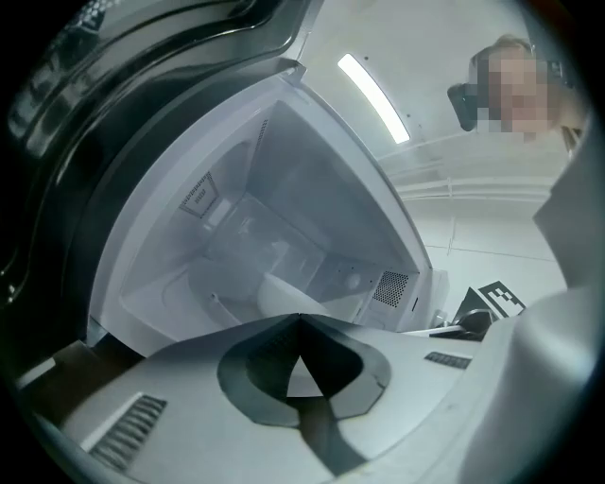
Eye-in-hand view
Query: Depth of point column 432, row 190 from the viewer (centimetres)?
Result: 164.3
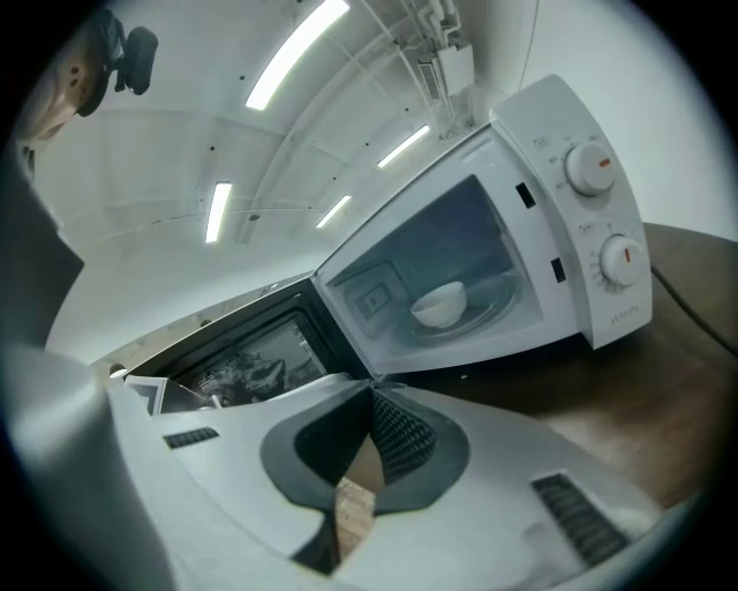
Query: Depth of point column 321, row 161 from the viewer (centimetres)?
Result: 286.5
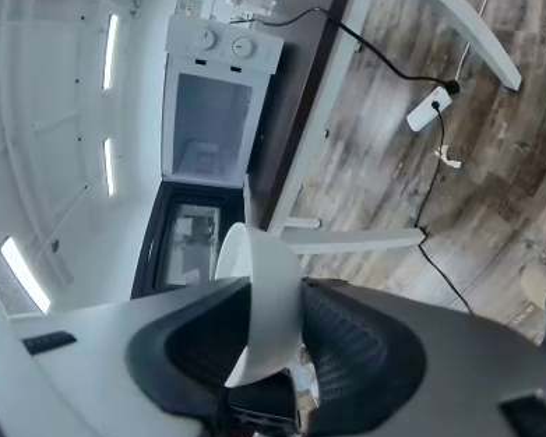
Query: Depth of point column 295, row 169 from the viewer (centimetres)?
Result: 40.6
